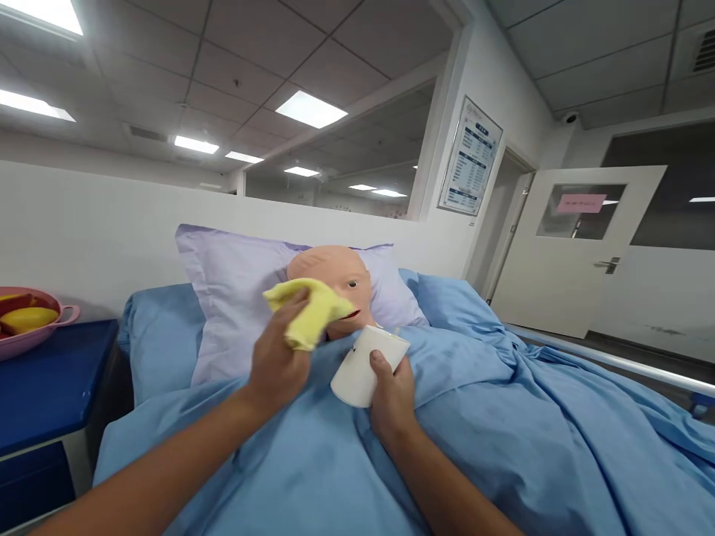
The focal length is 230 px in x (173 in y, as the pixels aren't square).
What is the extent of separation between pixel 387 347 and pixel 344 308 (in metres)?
0.10

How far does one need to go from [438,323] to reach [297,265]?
1.576 ft

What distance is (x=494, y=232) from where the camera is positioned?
107.01 inches

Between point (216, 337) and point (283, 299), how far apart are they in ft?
0.68

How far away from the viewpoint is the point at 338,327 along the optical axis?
1.336ft

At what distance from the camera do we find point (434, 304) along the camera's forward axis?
2.371 feet

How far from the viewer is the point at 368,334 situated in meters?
0.33

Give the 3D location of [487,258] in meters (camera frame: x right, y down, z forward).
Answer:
(1.554, -0.140, 2.932)

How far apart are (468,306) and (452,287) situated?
9.4 centimetres

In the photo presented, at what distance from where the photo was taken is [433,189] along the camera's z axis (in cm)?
141.8

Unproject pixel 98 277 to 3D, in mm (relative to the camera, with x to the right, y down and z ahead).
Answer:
(-713, 34, 577)

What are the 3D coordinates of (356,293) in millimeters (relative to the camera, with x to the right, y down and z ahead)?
(-3, 58, 401)

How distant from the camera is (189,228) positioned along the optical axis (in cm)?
42.3

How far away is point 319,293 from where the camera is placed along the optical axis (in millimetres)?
254

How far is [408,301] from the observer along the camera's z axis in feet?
2.12

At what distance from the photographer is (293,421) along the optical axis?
0.28 meters
